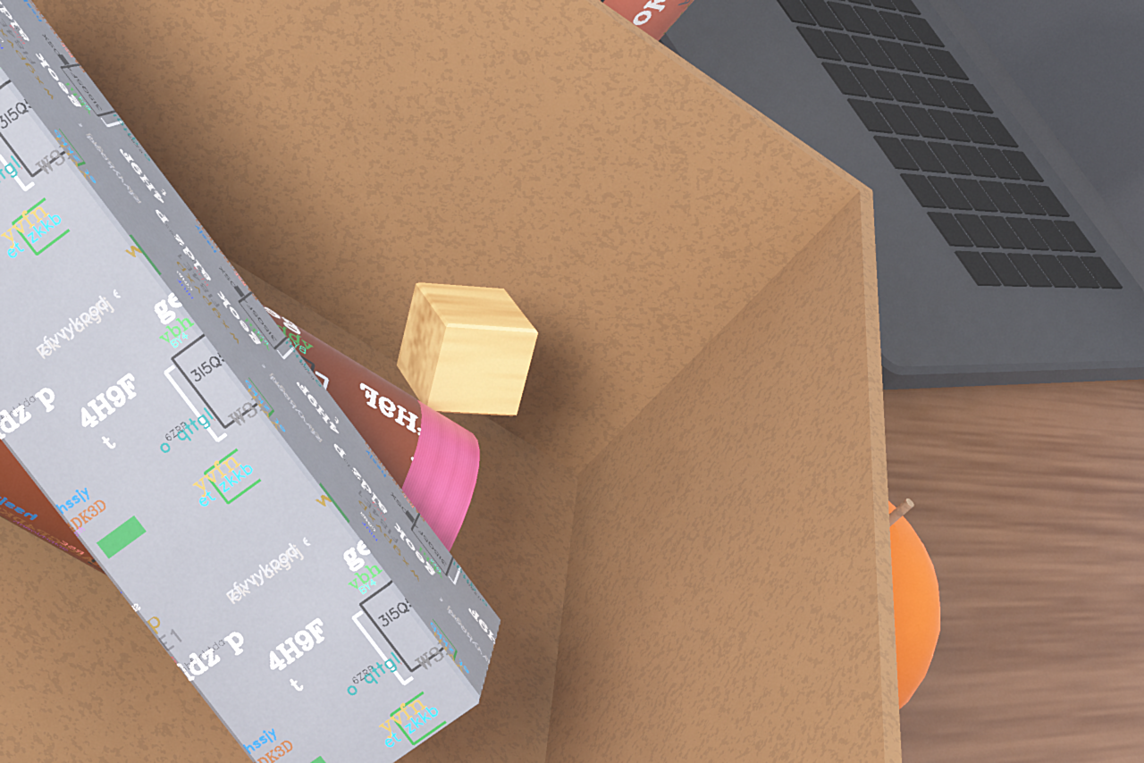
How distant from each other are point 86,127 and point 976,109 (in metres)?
0.604

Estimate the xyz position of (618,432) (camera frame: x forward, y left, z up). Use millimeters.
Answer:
(615, -12, -14)

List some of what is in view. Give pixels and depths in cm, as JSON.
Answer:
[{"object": "cube", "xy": [466, 349], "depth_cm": 50.3}]

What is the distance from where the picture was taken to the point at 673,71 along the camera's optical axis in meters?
0.547

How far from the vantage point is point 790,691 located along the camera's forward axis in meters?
0.456

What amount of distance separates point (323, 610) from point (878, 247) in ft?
1.469

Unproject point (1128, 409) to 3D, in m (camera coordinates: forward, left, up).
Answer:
(0.884, -0.214, -0.011)

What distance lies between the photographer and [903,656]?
56.2 cm

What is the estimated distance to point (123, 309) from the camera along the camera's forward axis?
390 mm

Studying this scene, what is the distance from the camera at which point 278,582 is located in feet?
1.305

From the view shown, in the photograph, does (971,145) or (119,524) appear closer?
(119,524)

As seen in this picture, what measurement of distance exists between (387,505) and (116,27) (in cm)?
18.1

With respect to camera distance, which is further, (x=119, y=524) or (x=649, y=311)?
(x=649, y=311)

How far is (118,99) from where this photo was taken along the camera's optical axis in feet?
1.848

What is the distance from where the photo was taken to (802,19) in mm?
900

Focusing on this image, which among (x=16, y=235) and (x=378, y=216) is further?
(x=378, y=216)

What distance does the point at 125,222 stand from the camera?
15.43 inches

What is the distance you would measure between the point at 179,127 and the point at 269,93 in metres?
0.026
